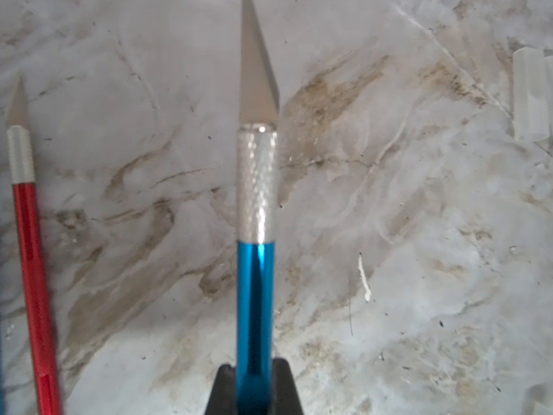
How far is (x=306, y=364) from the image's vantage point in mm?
153

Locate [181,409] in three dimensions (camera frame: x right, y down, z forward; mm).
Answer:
(-39, 75, 141)

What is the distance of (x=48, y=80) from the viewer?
0.129 metres

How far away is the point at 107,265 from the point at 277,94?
97 millimetres

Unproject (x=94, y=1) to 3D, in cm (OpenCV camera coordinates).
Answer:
(-7.5, -8.0, 13.2)

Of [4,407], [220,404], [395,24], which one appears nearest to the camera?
[220,404]

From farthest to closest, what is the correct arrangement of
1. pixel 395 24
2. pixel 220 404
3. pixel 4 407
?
1. pixel 395 24
2. pixel 4 407
3. pixel 220 404

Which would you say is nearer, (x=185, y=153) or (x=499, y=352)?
(x=185, y=153)

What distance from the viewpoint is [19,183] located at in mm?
122

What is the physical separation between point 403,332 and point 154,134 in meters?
0.134

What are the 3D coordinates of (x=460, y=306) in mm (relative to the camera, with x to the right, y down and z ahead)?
(81, 41, 168)

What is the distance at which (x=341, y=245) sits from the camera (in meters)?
0.156

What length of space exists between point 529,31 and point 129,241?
0.686 feet

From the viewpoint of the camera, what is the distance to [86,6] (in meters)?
0.132

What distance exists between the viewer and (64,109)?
0.427ft

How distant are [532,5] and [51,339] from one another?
0.260 meters

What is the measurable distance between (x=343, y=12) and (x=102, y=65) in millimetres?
108

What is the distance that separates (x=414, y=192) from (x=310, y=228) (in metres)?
0.051

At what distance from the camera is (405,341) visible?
6.40 inches

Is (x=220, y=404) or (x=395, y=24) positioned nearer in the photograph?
(x=220, y=404)

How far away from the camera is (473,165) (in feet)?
0.561

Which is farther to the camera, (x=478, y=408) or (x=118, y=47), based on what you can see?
(x=478, y=408)

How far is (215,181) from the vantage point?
14.4cm
